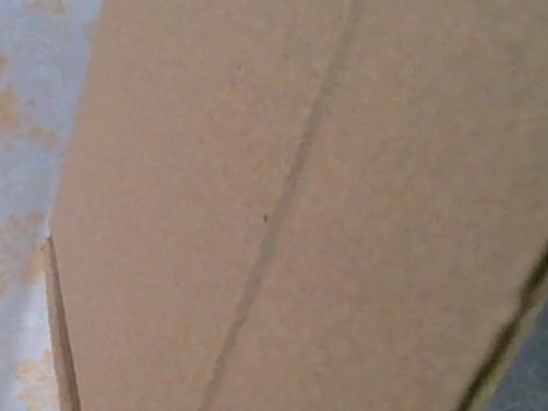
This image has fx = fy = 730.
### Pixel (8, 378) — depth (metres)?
Maybe 0.460 m.

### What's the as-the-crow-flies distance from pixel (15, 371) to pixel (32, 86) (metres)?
I get 0.186 m.

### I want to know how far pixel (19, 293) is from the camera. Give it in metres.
Looks like 0.449 m.

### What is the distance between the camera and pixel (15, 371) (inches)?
Approximately 18.1 in.

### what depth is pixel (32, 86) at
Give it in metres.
Close to 0.423 m.

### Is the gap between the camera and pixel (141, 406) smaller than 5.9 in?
Yes.

